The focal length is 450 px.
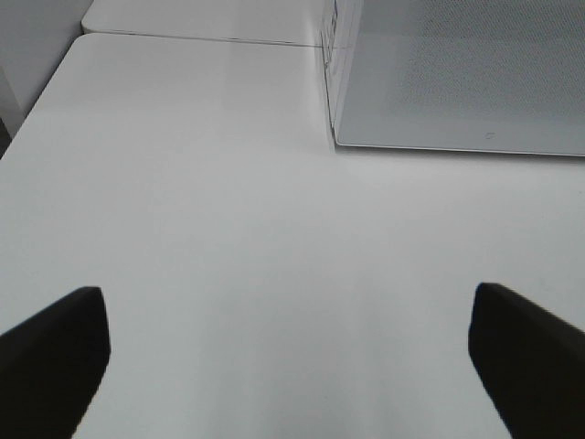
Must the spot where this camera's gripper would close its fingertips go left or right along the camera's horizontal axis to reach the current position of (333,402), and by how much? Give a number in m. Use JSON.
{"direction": "right", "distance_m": 0.029}

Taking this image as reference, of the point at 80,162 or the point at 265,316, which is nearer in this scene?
the point at 265,316

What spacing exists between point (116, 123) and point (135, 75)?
0.308ft

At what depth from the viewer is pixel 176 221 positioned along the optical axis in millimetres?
409

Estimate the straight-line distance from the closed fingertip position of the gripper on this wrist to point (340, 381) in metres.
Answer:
0.223

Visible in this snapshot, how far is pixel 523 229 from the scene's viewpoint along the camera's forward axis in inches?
16.66

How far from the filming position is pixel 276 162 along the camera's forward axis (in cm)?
47.1

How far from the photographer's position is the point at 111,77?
55.8cm

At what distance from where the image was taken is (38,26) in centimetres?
53.4

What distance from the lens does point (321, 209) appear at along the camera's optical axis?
429mm

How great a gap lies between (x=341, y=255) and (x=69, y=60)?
1.431 ft

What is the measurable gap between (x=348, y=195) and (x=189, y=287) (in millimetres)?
177

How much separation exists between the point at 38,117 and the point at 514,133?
0.507m

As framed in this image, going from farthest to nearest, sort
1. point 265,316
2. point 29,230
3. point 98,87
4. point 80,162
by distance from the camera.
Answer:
point 98,87 → point 80,162 → point 29,230 → point 265,316

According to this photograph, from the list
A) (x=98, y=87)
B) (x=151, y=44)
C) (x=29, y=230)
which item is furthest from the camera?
(x=151, y=44)

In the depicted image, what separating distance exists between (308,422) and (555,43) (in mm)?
369

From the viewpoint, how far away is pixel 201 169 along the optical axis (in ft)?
1.499

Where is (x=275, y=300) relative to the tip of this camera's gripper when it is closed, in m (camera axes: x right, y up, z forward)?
(-0.012, -0.049, 0.240)

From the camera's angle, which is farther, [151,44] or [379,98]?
[151,44]

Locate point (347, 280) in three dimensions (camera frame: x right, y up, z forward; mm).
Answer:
(48, -67, 377)

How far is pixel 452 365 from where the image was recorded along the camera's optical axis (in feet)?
1.089

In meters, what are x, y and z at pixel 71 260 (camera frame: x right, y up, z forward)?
(-0.181, -0.050, 0.376)

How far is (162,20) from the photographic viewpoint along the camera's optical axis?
0.659 metres

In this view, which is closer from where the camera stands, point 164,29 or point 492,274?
point 492,274

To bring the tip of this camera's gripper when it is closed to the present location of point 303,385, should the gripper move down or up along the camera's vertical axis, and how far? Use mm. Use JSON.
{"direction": "down", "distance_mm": 98}

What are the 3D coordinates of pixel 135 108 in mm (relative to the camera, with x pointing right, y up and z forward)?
(-178, 105, 520)

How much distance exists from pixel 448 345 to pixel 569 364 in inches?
10.96
